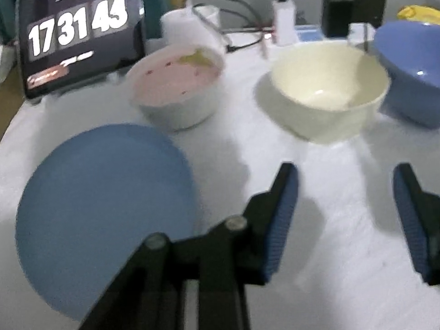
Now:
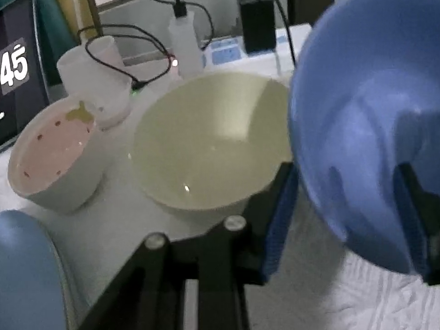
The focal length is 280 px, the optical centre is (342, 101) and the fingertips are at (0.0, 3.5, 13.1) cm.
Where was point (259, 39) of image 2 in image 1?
[337, 29]
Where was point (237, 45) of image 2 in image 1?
[316, 30]
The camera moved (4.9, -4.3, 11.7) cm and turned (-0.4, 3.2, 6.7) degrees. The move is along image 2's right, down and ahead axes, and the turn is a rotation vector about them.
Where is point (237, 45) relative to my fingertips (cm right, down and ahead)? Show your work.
Same point in image 1: (316, 30)
Lens distortion: too large to triangulate
Depth by eye ≈ 31.7 cm
Right of the camera ≈ -12.8 cm
Down from the camera ≈ -6.8 cm
Offset = (right, down, depth) - fingertips = (-12.8, -6.8, 31.7) - (0.0, 3.5, 13.1) = (-12.8, -10.3, 18.6) cm
Would closing now pinch that exact spot? no
